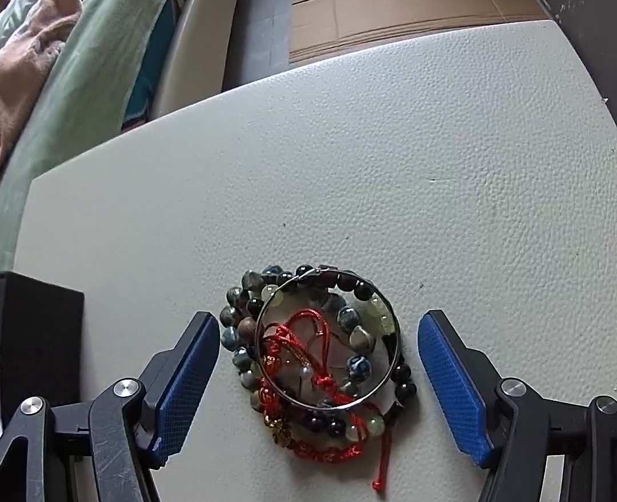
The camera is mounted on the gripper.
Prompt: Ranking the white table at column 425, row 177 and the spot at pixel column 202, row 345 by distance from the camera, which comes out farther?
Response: white table at column 425, row 177

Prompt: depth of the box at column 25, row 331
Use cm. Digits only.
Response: 14.7

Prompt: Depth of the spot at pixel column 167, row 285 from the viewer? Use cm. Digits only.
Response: 16.9

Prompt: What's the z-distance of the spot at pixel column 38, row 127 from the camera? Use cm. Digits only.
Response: 30.9

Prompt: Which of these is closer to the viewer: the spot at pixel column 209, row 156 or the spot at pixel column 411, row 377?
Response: spot at pixel column 411, row 377

